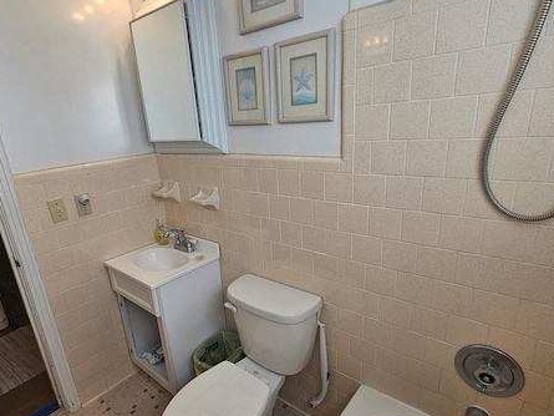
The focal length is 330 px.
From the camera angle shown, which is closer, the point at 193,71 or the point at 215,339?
the point at 193,71

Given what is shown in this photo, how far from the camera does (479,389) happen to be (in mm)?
1116

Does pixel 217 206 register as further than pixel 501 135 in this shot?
Yes

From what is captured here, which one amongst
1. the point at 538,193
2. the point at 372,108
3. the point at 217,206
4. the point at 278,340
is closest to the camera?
the point at 538,193

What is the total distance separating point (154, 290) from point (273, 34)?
1159 millimetres

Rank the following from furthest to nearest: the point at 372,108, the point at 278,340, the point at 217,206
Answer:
the point at 217,206 → the point at 278,340 → the point at 372,108

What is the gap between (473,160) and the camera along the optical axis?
0.98 meters

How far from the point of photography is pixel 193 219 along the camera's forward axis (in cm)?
180

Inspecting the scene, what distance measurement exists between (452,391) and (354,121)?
1.00 meters

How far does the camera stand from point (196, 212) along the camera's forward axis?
5.83ft

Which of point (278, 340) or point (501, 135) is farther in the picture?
point (278, 340)

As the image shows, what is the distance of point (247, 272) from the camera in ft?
5.30

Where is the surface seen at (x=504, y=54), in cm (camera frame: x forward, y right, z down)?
(89, 55, -37)

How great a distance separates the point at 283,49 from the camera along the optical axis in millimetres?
1229

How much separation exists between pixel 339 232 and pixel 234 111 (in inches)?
26.6

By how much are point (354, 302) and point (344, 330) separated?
0.15m

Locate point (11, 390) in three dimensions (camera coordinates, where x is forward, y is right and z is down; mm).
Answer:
(1742, -1578, 1087)

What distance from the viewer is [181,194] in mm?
1807

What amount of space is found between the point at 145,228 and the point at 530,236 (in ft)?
5.67

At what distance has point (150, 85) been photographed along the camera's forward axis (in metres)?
1.60

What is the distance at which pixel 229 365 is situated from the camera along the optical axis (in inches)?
54.9

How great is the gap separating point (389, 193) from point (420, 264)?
26 centimetres

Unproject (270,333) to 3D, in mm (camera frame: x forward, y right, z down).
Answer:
(1321, -30, 518)
